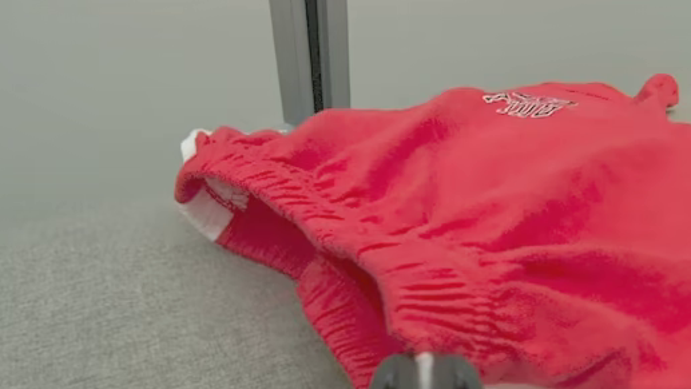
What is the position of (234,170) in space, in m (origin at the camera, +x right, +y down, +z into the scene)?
(-0.036, -0.007, 0.231)

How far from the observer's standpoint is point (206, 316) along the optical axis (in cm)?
22.2

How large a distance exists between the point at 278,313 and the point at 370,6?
0.443 meters

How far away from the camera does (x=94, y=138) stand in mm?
587

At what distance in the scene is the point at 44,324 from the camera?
226 mm

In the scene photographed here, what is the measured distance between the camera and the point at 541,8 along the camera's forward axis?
66.1cm

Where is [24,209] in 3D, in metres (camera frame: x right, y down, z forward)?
(-0.264, 0.015, 0.594)

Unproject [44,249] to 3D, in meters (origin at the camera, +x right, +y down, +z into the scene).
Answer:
(-0.117, 0.023, 0.277)

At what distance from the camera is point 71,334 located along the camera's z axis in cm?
21.9

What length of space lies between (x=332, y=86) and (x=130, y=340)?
1.481ft

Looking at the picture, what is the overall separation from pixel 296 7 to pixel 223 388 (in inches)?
17.99

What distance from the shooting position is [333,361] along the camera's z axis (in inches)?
7.76

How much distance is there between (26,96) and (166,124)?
0.339 feet

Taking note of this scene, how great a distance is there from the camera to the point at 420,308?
139mm

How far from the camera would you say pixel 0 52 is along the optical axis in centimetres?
53.6

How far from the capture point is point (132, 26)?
559 mm
